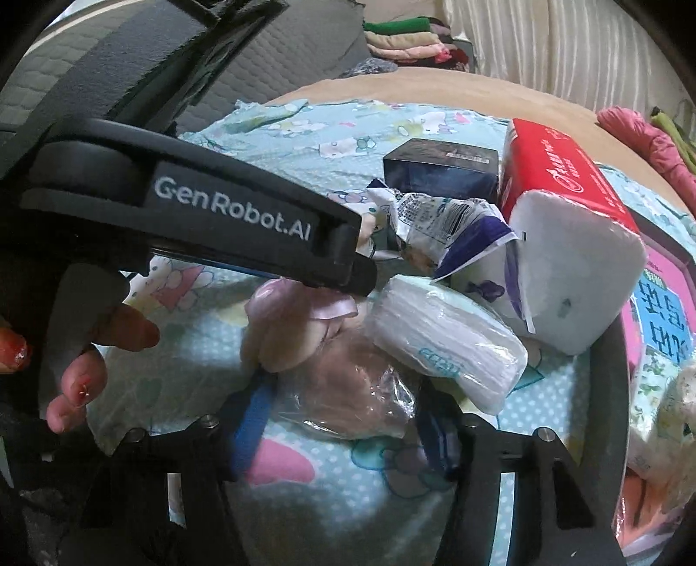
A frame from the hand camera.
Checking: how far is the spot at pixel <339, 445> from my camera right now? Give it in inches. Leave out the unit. 4.2
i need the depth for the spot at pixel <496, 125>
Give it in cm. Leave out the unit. 35.3
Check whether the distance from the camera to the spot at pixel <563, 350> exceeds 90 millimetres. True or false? True
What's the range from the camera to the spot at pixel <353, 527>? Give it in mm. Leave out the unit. 82
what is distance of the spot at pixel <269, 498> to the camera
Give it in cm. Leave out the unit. 9.3
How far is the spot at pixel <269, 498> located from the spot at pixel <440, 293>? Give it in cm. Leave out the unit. 11.4
